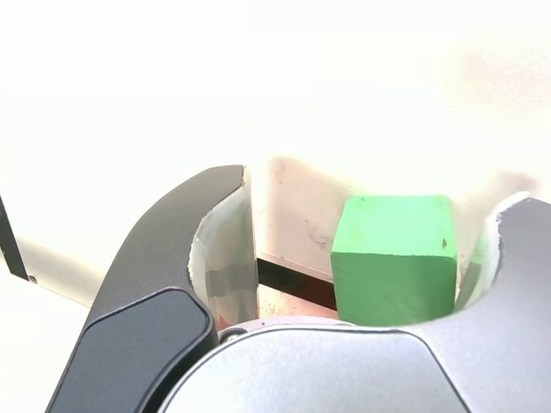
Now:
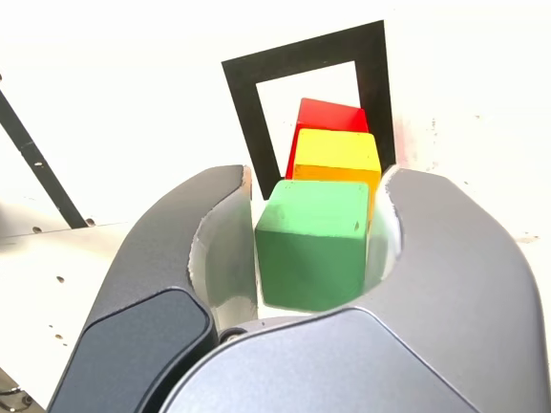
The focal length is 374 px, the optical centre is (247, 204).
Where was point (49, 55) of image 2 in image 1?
[46, 140]
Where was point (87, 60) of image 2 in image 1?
[86, 167]
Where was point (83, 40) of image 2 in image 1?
[90, 150]
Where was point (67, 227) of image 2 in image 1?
[6, 269]
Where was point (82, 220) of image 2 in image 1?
[24, 274]
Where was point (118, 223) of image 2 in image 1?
[61, 295]
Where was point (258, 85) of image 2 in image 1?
[256, 284]
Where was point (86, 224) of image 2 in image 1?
[27, 278]
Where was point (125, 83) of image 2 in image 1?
[119, 207]
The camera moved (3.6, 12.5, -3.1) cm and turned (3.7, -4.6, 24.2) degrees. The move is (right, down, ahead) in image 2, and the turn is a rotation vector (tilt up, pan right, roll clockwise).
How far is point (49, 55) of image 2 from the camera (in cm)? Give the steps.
In image 1: (46, 140)
Lens distortion: small
Without the rotation = (46, 140) rotated by (-3.7, 4.6, -24.2) degrees = (80, 244)
Shift in y = 244 - 55 = 189 px
Pixels from centre = 244 - 204 = 40 px
Depth = (focal length · move down - pixels from centre · move ahead) / shift = (374 · 12.5 - 40 · (-3.1)) / 189 = (4675 - (-124)) / 189 = 4799 / 189 = 25.4 cm
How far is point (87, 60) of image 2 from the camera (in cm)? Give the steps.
In image 1: (86, 167)
Lens distortion: small
Without the rotation = (86, 167) rotated by (-3.7, 4.6, -24.2) degrees = (123, 252)
Shift in y = 252 - 60 = 192 px
Pixels from centre = 252 - 204 = 48 px
Depth = (focal length · move down - pixels from centre · move ahead) / shift = (374 · 12.5 - 48 · (-3.1)) / 192 = (4675 - (-148.8)) / 192 = 4823.8 / 192 = 25.1 cm
